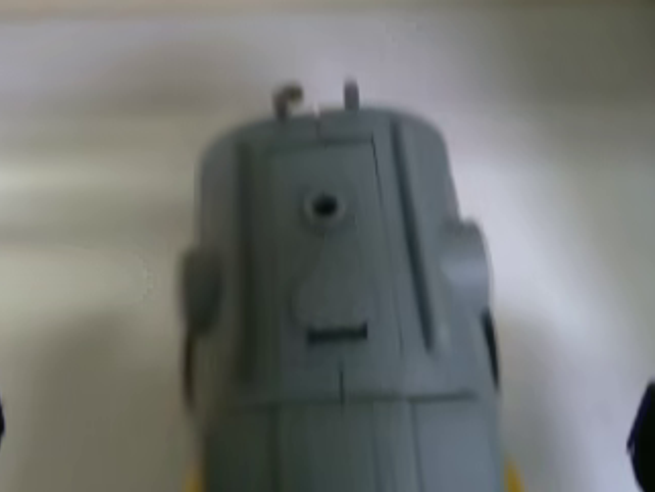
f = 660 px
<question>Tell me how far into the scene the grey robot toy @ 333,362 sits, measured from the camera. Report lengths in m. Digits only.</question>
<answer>0.087</answer>
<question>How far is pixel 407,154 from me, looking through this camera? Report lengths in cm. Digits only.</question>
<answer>10.4</answer>
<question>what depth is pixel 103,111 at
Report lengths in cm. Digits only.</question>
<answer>19.1</answer>
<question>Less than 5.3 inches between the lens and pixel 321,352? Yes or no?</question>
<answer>yes</answer>
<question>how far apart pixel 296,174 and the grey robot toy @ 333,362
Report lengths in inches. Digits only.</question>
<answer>1.2</answer>
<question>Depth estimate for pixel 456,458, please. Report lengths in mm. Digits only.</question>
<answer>83</answer>
